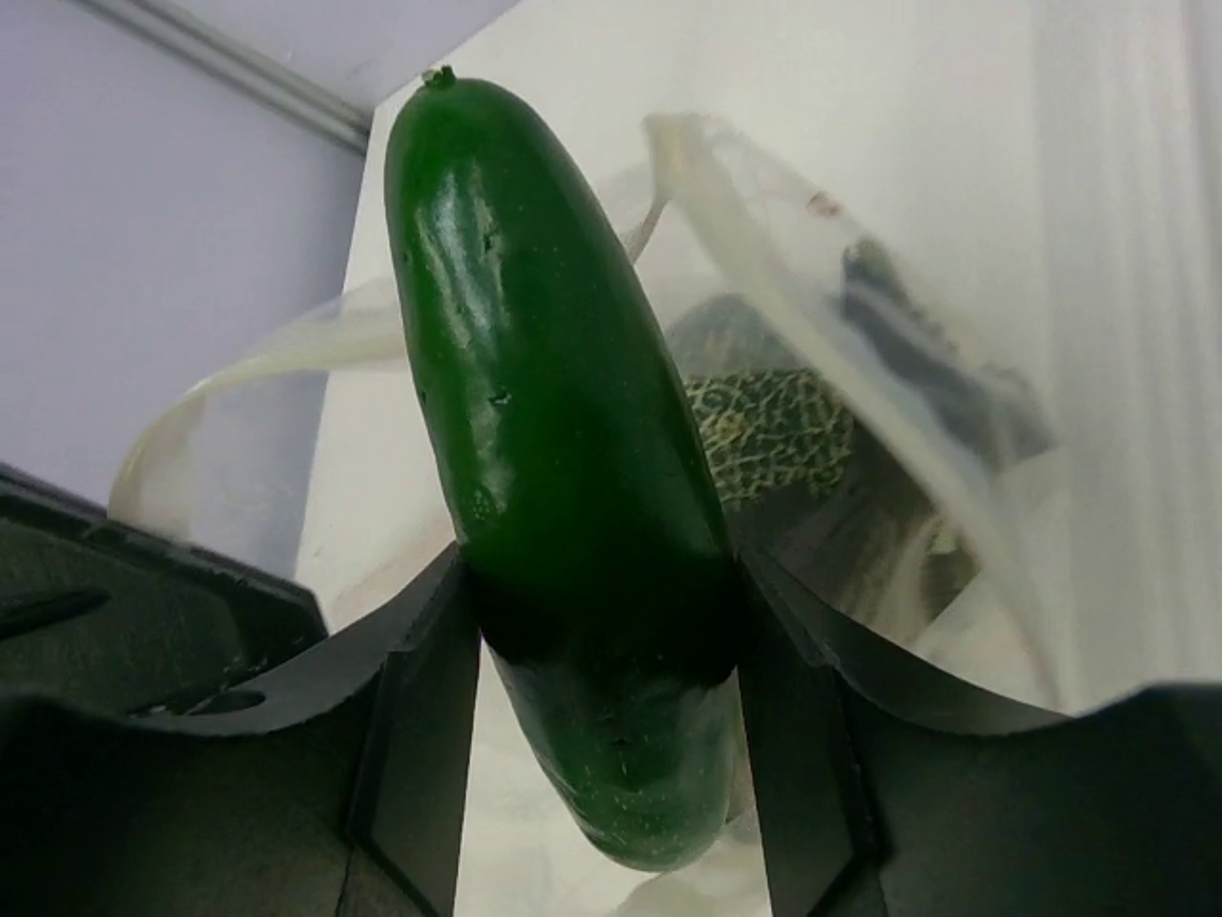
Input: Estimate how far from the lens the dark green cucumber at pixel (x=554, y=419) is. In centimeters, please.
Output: roughly 10.5 cm
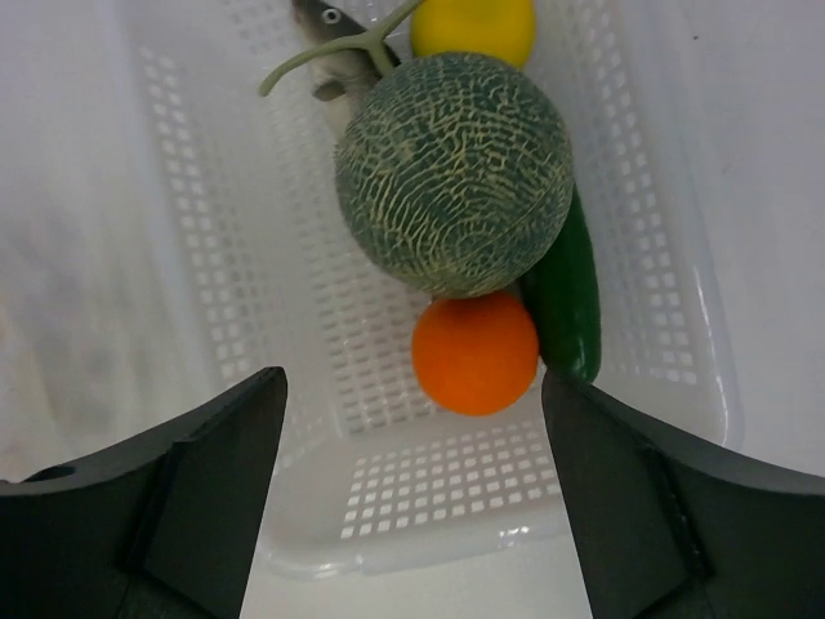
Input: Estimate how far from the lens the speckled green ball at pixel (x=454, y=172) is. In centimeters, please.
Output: roughly 20.5 cm
